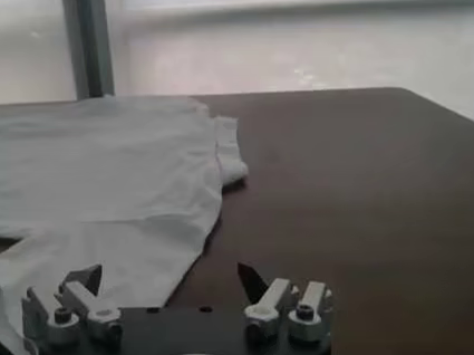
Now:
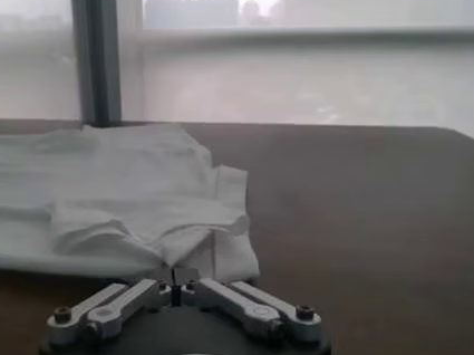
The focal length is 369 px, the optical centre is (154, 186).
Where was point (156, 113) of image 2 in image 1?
[147, 88]
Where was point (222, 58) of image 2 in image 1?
[206, 33]
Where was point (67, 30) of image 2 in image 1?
[58, 15]
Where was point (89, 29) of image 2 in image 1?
[78, 11]
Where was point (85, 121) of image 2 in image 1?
[80, 100]
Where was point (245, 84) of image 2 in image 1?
[229, 56]
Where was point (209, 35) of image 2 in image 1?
[192, 11]
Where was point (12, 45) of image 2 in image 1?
[4, 31]
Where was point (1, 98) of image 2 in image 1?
out of view
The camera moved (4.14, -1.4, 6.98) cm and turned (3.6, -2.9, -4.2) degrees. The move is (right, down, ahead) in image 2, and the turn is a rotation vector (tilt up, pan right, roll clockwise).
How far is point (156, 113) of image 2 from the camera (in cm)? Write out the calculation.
In image 1: (147, 88)
Lens distortion: small
With the camera's turn undone = (147, 88) rotated by (-3.6, 2.9, 4.2) degrees = (172, 113)
Shift in x = 172 - 156 = 16 px
Pixels from centre = 172 - 154 = 18 px
Depth = (focal length * move right - pixels from centre * move ahead) / shift = (369 * 4.14 - 18 * 6.98) / 16 = (1527.66 - 125.64) / 16 = 1402.02 / 16 = 87.6 cm
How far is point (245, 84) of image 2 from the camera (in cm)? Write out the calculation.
In image 1: (229, 56)
Lens distortion: small
With the camera's turn undone = (229, 56) rotated by (-3.6, 2.9, 4.2) degrees = (255, 87)
Shift in x = 255 - 245 = 10 px
Pixels from centre = 255 - 154 = 101 px
Depth = (focal length * move right - pixels from centre * move ahead) / shift = (369 * 4.14 - 101 * 6.98) / 10 = (1527.66 - 704.98) / 10 = 822.68 / 10 = 82.3 cm
